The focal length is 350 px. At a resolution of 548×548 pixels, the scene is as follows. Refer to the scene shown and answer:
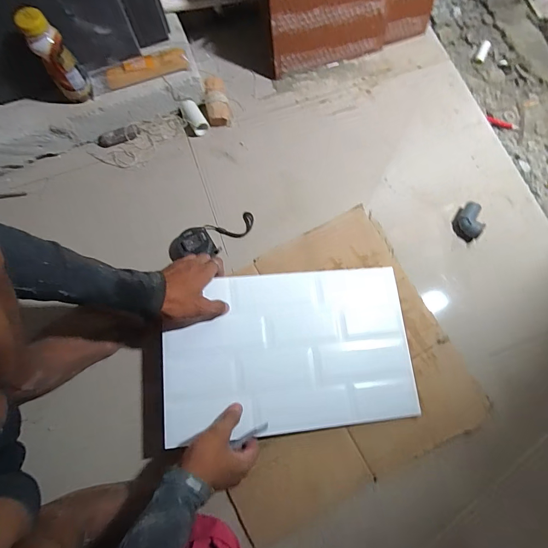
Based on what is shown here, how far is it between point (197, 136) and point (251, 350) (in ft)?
1.513

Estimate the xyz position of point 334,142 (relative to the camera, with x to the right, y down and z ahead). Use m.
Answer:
(0.126, -0.274, 0.743)

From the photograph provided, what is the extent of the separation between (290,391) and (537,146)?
766mm

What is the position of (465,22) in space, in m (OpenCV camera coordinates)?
(0.483, -0.634, 0.897)

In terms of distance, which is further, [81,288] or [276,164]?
[276,164]

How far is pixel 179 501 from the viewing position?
15.90 inches

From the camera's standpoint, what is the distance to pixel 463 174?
27.54 inches

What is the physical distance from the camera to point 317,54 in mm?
765

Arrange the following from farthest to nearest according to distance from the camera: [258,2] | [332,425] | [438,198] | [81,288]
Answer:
1. [258,2]
2. [438,198]
3. [332,425]
4. [81,288]

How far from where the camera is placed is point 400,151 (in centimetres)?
72.1

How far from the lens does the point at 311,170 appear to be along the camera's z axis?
0.731m

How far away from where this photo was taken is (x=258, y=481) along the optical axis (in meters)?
0.535

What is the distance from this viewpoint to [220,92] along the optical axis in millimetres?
743

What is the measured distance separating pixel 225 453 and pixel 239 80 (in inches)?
29.18

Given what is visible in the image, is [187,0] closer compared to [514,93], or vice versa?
[187,0]

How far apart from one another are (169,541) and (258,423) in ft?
0.603

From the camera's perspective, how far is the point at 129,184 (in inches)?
29.79

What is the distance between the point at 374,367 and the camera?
1.850ft

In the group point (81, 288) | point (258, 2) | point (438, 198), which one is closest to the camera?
point (81, 288)

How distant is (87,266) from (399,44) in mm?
802

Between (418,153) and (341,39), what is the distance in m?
0.298

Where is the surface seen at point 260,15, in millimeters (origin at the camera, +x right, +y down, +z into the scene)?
(-31, -590, 822)

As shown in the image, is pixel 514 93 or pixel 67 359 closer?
pixel 67 359
